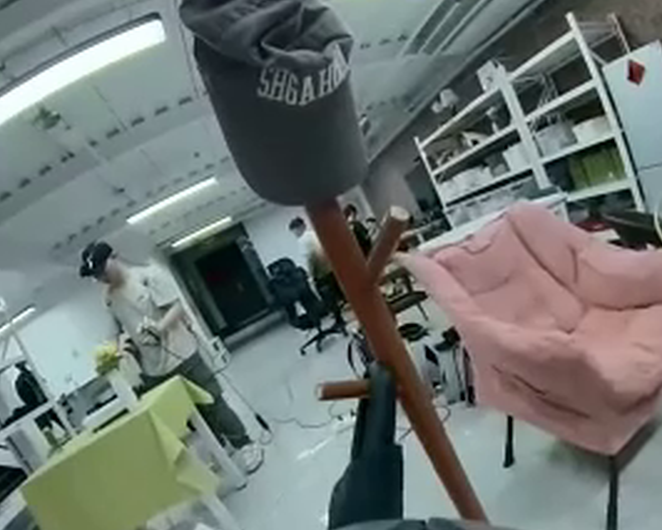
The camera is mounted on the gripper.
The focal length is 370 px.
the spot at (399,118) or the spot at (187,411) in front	The spot at (187,411).
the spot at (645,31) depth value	210cm.
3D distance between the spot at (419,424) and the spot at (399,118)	583cm.
